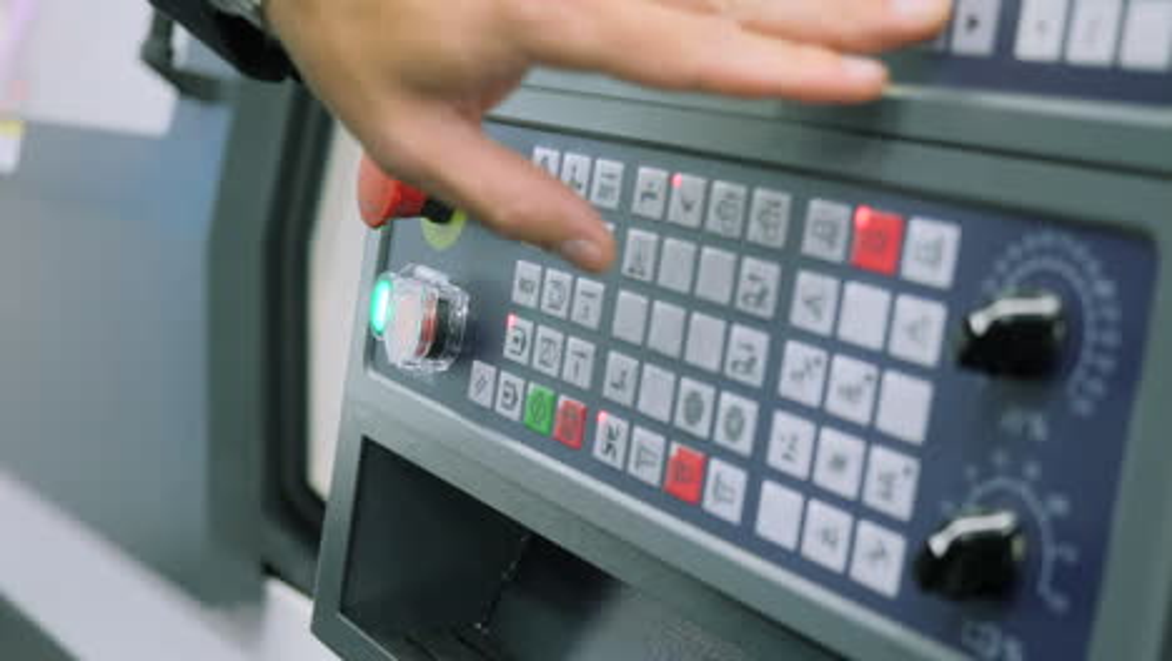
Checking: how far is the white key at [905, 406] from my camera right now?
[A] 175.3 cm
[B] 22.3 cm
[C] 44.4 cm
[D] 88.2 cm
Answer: C
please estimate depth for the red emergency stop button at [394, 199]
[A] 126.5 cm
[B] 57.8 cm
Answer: B
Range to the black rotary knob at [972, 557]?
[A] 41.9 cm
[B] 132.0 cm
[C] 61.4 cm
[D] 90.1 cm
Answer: A
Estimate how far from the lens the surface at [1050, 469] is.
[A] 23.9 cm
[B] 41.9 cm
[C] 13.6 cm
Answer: B
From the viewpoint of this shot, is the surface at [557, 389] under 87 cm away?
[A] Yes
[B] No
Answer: A
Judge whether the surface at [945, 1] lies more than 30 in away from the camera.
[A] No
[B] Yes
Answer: A
